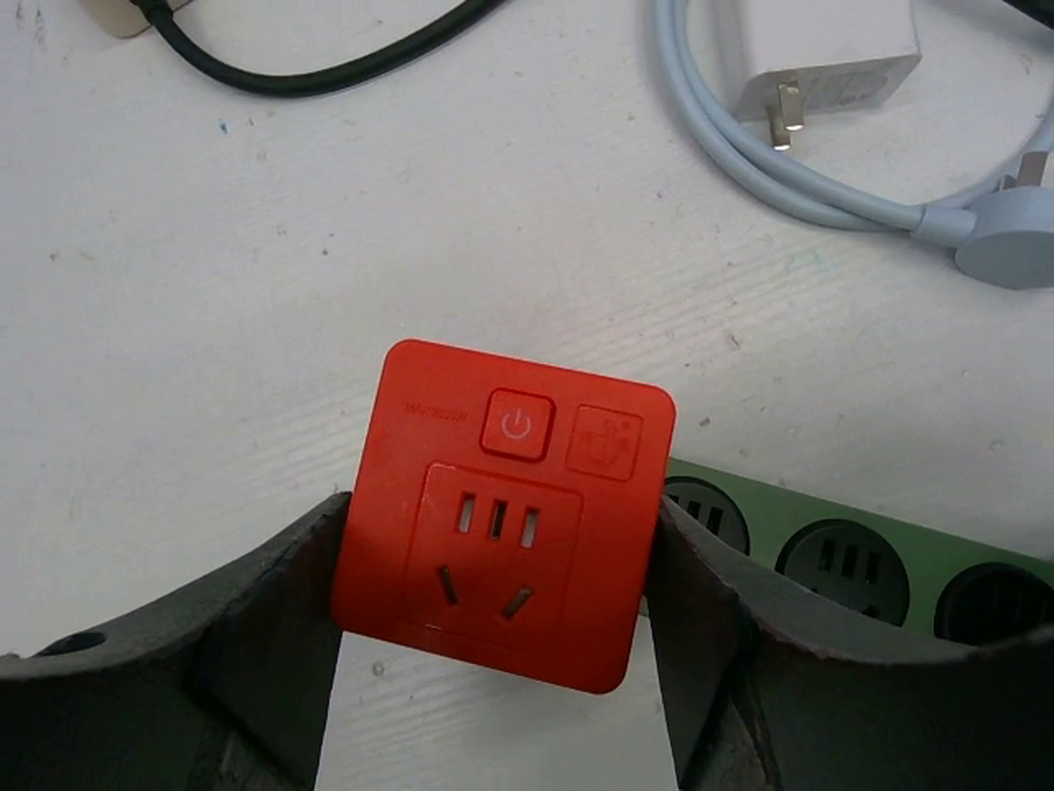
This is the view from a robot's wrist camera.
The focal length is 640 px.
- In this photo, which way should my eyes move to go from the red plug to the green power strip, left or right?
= right
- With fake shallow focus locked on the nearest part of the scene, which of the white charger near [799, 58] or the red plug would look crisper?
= the red plug
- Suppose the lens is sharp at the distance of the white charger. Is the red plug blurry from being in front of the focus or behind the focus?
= in front of the focus
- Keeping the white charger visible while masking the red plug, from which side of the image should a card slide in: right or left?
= left
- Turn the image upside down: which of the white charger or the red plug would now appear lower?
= the white charger
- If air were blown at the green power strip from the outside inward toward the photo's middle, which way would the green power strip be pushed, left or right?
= left
